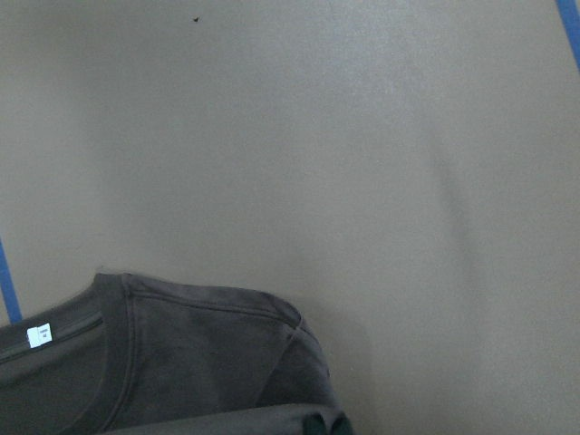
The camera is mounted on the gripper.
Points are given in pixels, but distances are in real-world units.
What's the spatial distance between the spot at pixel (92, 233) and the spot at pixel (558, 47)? Between the spot at pixel (92, 233) and the spot at pixel (558, 47), the distance is 0.318 m.
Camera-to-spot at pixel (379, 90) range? Measured from the camera, the spot at pixel (379, 90) is 0.263 m away.
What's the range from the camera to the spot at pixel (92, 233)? The camera is separated from the spot at pixel (92, 233) by 0.287 m.
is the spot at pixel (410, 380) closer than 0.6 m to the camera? Yes
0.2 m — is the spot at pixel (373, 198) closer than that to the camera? No
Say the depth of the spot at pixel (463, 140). Along the camera's viewing axis, the spot at pixel (463, 140) is 0.255 m out.
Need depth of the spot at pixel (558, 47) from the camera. Measured from the camera, the spot at pixel (558, 47) is 0.248 m away.
